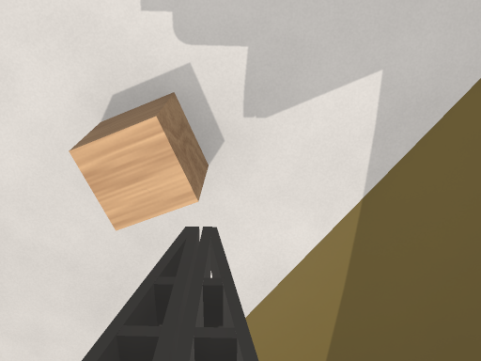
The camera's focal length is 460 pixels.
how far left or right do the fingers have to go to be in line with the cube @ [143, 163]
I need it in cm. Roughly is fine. Best guess: 2 cm left.
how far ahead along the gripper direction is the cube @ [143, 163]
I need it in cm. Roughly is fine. The cube @ [143, 163]: 3 cm.
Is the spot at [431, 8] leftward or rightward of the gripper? Right, as far as I can tell.
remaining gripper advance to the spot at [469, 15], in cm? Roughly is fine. That'd be 5 cm.
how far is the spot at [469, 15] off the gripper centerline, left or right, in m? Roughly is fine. Close to 0.08 m right.
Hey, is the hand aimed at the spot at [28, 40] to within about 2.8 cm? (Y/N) N.
